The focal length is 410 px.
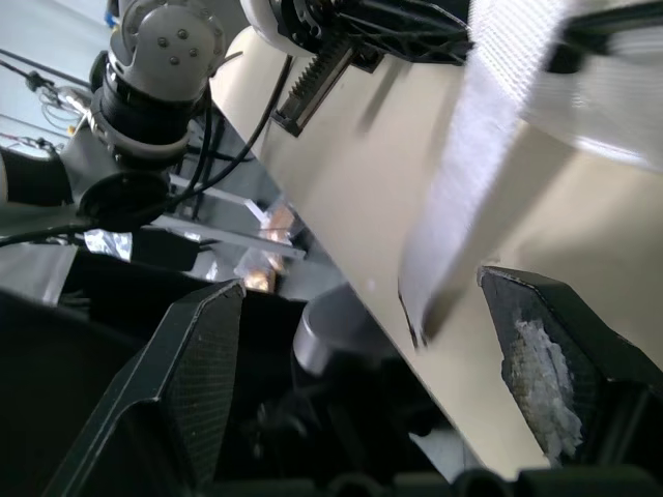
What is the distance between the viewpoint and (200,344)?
0.076m

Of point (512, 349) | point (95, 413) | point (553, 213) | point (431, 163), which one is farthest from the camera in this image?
point (431, 163)

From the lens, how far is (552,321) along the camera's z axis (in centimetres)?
7.1

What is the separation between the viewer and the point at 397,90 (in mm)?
198

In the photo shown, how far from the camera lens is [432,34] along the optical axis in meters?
0.132

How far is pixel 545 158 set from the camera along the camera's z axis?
126 mm

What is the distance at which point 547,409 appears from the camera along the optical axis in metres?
0.074

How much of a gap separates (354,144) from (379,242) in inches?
2.53

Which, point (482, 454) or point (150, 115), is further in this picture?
point (150, 115)

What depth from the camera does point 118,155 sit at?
275 millimetres

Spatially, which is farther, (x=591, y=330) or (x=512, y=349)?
(x=512, y=349)

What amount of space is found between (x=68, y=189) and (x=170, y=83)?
0.113 metres

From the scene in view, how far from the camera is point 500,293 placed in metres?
0.095

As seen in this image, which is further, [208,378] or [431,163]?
[431,163]

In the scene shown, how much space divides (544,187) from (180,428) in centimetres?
11.9

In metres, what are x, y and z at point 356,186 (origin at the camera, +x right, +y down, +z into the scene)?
(0.012, -0.032, 0.209)

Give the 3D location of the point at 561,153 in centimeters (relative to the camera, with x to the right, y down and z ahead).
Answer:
(7.0, -2.9, 12.3)

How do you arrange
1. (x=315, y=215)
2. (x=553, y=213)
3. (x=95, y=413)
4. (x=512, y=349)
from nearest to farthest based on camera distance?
(x=95, y=413) < (x=512, y=349) < (x=553, y=213) < (x=315, y=215)

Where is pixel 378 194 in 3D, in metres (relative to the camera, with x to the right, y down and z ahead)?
(0.021, -0.026, 0.193)

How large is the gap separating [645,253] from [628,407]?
5.6 cm

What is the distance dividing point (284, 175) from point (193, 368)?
21.7cm

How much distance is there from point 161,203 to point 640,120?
1.004 ft

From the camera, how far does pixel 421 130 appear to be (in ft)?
0.583
